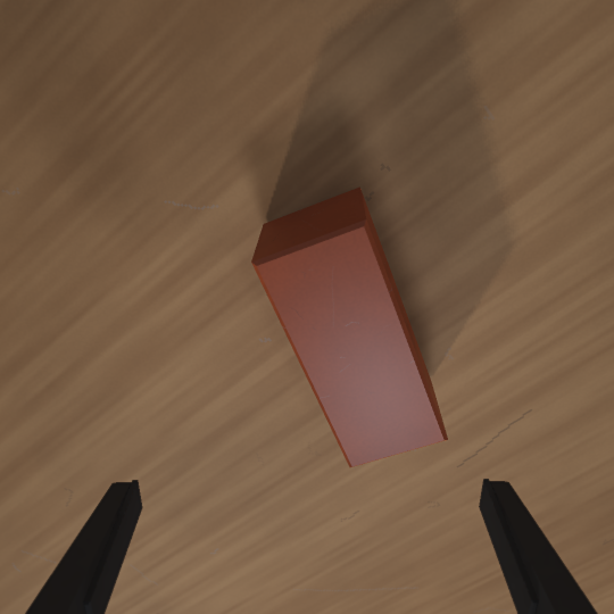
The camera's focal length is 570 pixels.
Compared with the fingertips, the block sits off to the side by 0.01 metres right.
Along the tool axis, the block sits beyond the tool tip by 0.03 metres.
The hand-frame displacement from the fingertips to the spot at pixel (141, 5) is 0.04 metres left, 0.10 metres up and 0.06 metres forward.
